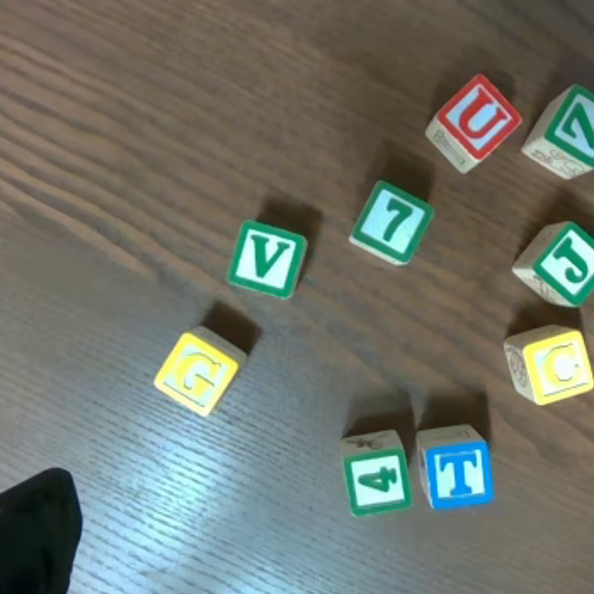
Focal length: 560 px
The true width of the yellow cube at (x=203, y=363) is 0.030 metres.
